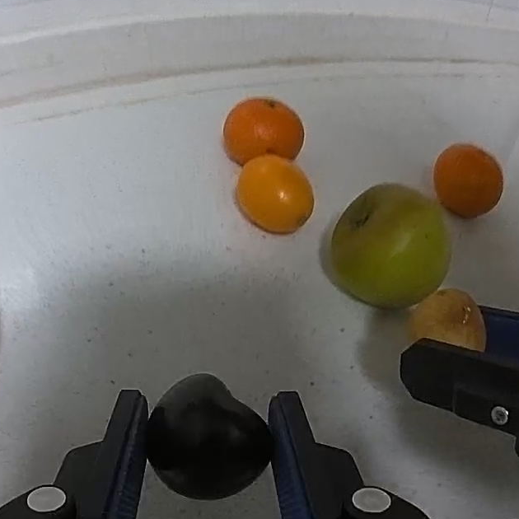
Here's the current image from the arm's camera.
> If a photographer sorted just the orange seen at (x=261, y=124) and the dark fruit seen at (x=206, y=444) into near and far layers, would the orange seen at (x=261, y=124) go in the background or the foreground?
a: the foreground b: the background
b: the background
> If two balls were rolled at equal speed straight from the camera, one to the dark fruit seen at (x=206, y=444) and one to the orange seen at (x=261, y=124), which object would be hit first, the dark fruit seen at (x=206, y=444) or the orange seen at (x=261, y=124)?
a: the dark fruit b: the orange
a: the dark fruit
